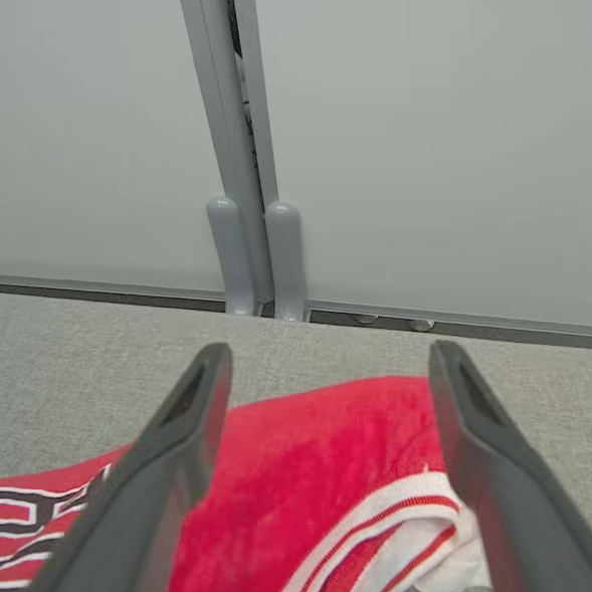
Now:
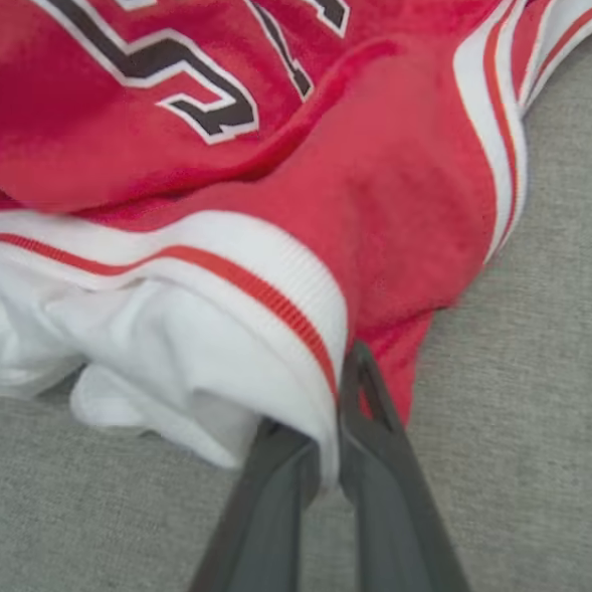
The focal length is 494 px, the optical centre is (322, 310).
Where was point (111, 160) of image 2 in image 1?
out of view
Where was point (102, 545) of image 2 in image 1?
out of view
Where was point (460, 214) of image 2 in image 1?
out of view
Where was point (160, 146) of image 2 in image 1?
out of view
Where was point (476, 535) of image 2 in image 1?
out of view
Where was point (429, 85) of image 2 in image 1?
out of view
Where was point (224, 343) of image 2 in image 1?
out of view
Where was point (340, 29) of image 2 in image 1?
out of view
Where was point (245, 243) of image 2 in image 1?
out of view
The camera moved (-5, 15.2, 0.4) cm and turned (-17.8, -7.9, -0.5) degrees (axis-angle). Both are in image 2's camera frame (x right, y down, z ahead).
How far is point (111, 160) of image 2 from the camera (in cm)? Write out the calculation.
In image 1: out of view, so can't triangulate
Depth ≈ 11.0 cm
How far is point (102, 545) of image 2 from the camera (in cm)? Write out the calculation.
In image 1: out of view, so can't triangulate
Depth ≈ 13.5 cm
